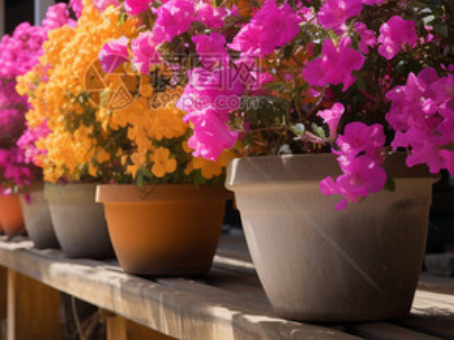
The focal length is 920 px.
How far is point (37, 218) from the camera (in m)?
3.47
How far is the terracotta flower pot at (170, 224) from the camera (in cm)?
227.3
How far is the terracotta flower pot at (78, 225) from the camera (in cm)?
286.3
